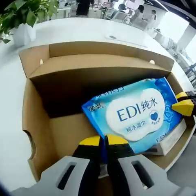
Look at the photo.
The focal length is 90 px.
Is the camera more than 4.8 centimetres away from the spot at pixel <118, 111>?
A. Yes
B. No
A.
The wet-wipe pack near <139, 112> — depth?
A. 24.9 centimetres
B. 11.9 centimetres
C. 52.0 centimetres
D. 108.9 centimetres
B.
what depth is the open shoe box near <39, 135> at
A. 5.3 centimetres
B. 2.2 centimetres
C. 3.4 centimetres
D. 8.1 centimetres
D.
